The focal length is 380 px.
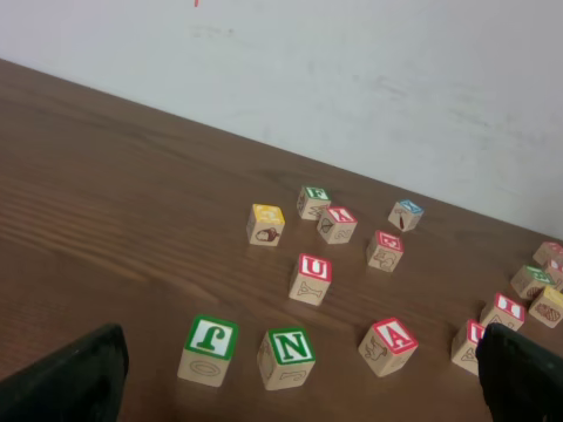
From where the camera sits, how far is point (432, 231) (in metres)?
0.532

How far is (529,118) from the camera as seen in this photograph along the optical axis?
0.554 meters

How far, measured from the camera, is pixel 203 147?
547mm

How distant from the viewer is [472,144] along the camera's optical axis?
583 mm

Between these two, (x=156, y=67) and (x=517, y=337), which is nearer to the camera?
(x=517, y=337)

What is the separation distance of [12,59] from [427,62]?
628 millimetres

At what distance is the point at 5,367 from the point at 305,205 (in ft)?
1.020

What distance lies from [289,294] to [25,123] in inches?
15.06

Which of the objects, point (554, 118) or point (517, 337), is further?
point (554, 118)

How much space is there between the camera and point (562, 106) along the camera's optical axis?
0.540m

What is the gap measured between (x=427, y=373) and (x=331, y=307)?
98mm

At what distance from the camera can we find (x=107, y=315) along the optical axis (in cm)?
28.1

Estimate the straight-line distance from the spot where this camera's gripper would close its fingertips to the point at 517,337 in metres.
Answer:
0.051

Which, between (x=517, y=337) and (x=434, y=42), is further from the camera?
(x=434, y=42)

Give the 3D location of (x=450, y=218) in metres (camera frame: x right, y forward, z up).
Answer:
(0.267, 0.588, -0.012)

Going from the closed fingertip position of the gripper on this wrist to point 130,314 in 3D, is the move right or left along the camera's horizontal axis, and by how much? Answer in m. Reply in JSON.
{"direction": "left", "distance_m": 0.115}

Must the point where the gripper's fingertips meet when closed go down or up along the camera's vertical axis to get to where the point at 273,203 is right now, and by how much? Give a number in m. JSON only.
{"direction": "up", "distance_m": 0.043}

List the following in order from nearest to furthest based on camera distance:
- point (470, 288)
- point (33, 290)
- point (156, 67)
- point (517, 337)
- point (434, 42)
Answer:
point (517, 337), point (33, 290), point (470, 288), point (434, 42), point (156, 67)

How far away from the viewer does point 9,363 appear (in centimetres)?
23.5

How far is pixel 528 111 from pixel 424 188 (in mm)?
187

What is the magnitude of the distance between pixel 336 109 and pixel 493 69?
0.229 meters

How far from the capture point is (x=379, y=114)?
0.577 meters

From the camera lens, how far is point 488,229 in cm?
59.4

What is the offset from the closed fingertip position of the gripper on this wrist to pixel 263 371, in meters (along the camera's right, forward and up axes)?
(-0.016, 0.175, -0.079)

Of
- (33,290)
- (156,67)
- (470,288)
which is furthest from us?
(156,67)

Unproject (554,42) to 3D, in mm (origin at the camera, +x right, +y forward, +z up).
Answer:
(375, 503, 232)

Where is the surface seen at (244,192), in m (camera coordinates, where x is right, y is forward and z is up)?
(-0.045, 0.477, 0.023)
